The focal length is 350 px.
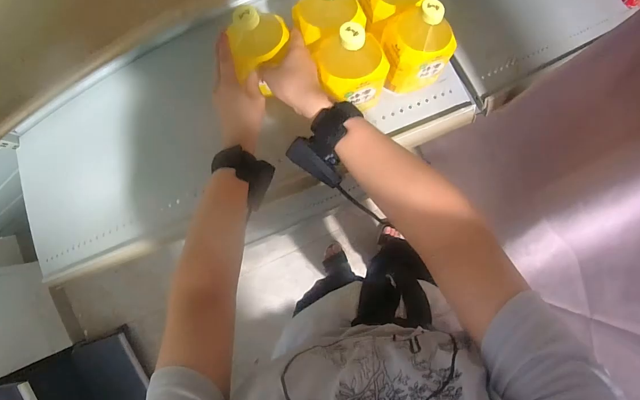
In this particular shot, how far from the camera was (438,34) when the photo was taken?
0.40 metres

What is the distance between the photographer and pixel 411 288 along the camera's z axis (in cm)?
46.5

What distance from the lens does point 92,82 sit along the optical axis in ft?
1.79

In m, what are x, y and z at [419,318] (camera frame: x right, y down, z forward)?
(0.128, 0.146, 0.408)

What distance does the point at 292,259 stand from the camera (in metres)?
1.33

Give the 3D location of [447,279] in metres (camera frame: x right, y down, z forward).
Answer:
(0.111, 0.067, 0.282)

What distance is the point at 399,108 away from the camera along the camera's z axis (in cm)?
55.5

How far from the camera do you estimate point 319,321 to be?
44.5 centimetres

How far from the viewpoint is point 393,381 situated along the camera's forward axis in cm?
23.0

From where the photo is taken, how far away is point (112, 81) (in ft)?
1.80

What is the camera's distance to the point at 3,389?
0.62 metres

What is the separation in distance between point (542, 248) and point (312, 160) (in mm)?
584

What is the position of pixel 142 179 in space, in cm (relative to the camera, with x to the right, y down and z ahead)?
(-30.6, -3.5, 55.1)

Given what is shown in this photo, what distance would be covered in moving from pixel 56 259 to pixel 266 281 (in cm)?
83.0
